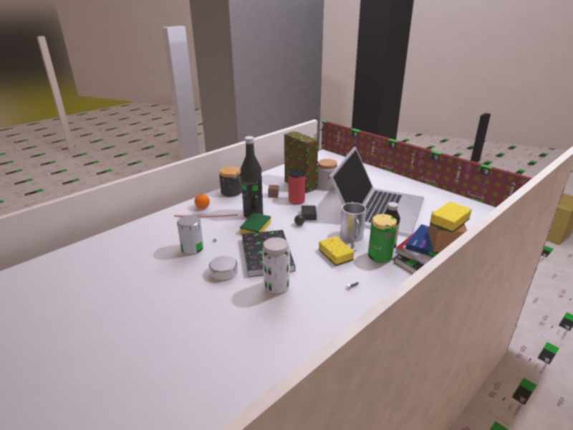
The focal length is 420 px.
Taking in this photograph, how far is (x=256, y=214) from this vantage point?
5.000 feet

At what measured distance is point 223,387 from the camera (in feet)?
2.996

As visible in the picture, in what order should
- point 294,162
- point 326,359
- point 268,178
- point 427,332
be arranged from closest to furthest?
point 326,359
point 427,332
point 294,162
point 268,178

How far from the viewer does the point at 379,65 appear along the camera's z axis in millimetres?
2418

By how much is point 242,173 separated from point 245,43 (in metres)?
1.033

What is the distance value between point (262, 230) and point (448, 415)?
881 millimetres

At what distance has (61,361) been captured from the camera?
38.52 inches

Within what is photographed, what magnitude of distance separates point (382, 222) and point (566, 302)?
144.0 centimetres

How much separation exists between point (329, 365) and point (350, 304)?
52.4cm

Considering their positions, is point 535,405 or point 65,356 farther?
point 535,405

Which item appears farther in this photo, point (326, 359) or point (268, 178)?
point (268, 178)

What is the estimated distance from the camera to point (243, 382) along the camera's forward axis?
924 millimetres

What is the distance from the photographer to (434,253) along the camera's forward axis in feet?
4.049

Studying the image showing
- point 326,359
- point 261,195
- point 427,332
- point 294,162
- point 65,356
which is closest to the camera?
point 326,359

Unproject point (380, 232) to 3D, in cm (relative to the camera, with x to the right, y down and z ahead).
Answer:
(28.1, 5.2, 124.9)

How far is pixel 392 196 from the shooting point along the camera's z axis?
167.9 cm

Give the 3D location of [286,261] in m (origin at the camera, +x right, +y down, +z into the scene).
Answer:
(0.001, 0.128, 1.140)

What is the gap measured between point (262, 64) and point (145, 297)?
1.577 metres

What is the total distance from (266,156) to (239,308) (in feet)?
3.331

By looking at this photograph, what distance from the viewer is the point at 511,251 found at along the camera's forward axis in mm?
1208

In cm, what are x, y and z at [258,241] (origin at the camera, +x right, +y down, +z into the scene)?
(-9.1, 8.6, 137.8)

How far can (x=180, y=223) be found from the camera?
1.313m
